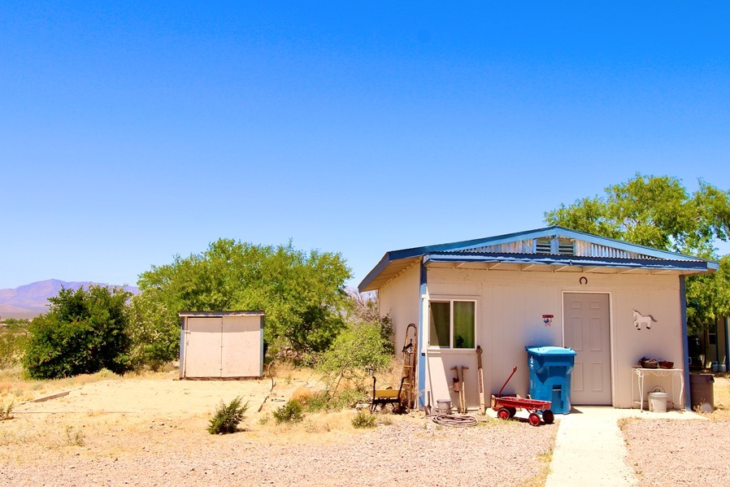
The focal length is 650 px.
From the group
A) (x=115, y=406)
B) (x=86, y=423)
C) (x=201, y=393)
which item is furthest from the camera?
(x=201, y=393)

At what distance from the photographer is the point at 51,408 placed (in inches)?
546

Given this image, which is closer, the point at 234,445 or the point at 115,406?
the point at 234,445

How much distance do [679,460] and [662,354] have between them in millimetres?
5140

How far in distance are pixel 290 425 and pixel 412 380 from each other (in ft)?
8.99

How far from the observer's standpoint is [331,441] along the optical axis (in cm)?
946

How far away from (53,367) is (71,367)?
1.82 ft

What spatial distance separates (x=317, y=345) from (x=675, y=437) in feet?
59.5

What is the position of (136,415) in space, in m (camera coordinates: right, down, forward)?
(-4.53, 3.40, 12.94)

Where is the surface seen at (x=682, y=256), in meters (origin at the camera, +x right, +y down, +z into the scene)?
(6.40, 0.27, 12.90)

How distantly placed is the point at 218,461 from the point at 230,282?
20.0 metres

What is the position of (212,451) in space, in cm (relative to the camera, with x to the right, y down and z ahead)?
(-207, 284, 888)

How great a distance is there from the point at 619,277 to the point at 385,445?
658 centimetres

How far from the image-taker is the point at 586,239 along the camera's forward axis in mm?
12933

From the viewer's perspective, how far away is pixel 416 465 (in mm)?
7887

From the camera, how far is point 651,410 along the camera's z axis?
40.6 ft

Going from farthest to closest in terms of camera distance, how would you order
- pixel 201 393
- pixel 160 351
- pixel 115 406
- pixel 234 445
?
1. pixel 160 351
2. pixel 201 393
3. pixel 115 406
4. pixel 234 445

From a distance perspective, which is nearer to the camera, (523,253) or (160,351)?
(523,253)

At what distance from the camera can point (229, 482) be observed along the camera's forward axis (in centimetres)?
709

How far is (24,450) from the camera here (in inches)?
358

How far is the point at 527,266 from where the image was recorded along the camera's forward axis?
1259 centimetres

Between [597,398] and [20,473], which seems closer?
[20,473]

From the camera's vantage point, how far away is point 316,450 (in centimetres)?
889
